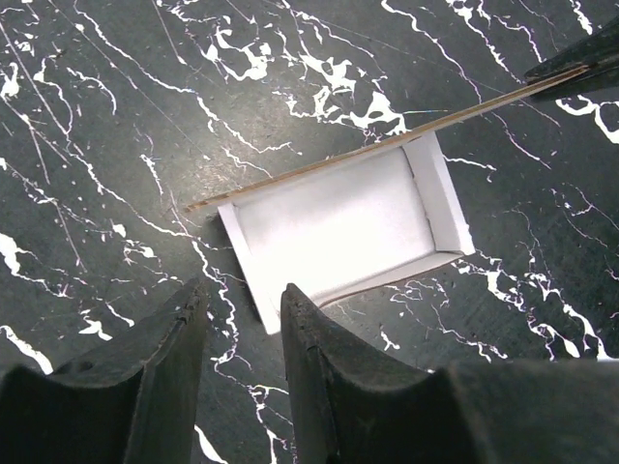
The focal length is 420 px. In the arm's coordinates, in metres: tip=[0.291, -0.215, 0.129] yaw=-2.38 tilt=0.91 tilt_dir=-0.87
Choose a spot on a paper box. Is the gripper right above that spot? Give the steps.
Paper box: pixel (357, 224)
Where the gripper would land: (228, 270)
Error right in the image ≈ 0.081 m
Error up in the image ≈ 0.029 m
Image right, in the arm's axes = (cos(yaw), sin(yaw)) = (cos(-2.38), sin(-2.38)) = (-0.724, -0.690)
Image up, in the arm's axes = (-sin(yaw), cos(yaw)) = (0.690, -0.724)
Move = error right × image right + error up × image up = 0.081 × (-0.724, -0.690) + 0.029 × (0.690, -0.724) = (-0.039, -0.077) m
New position = tip + move = (0.291, -0.215) + (-0.039, -0.077) = (0.252, -0.292) m
Length of the move = √((-0.039)² + (-0.077)²) = 0.086 m
Lined up (within 0.02 m)? 0.086 ≥ 0.02, so no
